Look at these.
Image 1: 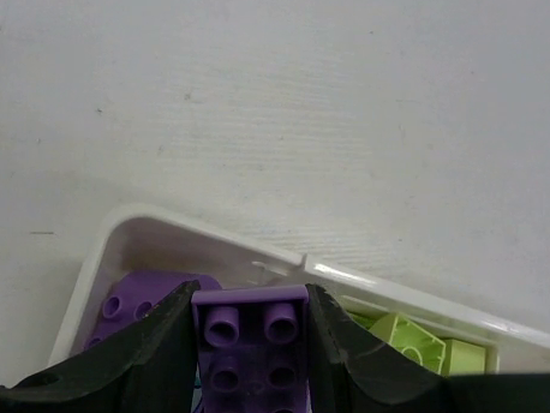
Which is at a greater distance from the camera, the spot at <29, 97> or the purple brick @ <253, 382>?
The spot at <29, 97>.
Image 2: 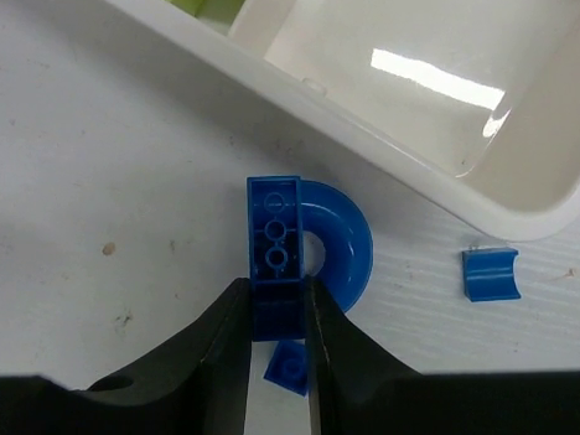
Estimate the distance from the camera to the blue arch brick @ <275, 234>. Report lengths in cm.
14.2 cm.
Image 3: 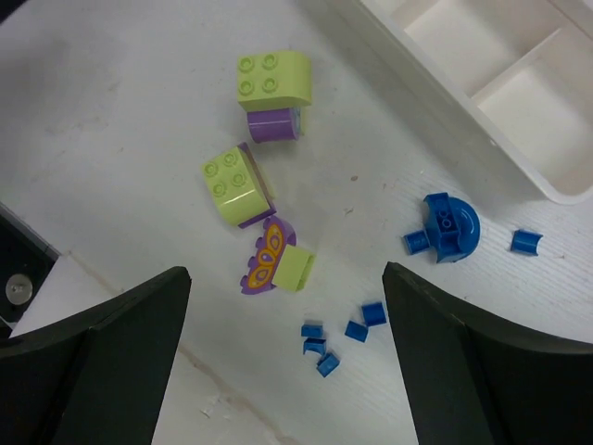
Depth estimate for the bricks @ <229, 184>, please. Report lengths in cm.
25.8 cm.
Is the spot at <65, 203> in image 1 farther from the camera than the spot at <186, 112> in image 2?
Yes.
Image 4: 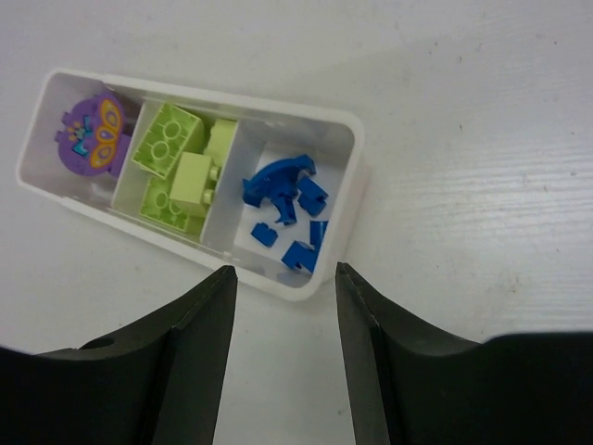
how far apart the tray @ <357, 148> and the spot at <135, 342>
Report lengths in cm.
13.4 cm.
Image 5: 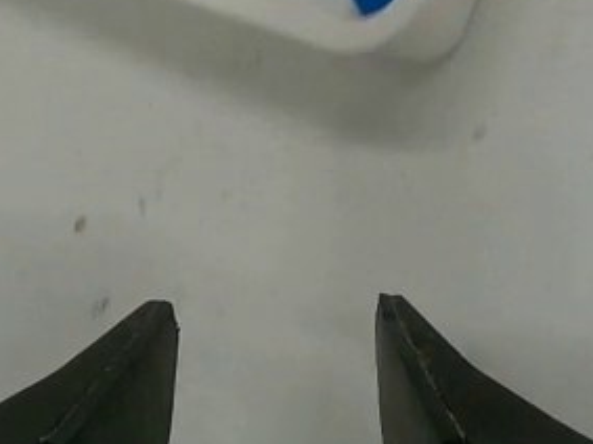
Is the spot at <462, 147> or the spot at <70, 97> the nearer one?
The spot at <462, 147>.
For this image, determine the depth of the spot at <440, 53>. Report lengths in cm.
20.7 cm.
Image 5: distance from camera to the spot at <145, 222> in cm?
25.2 cm.
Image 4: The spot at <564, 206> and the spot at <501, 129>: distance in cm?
5.5 cm.
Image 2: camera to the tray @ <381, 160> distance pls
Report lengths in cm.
10.4 cm.
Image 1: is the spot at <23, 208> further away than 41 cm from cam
No.
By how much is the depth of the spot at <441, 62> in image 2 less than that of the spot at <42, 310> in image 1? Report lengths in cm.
3.8 cm.
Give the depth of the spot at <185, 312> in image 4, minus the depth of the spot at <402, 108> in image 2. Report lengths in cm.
-6.6 cm.
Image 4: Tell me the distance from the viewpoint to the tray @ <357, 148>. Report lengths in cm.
17.7 cm.
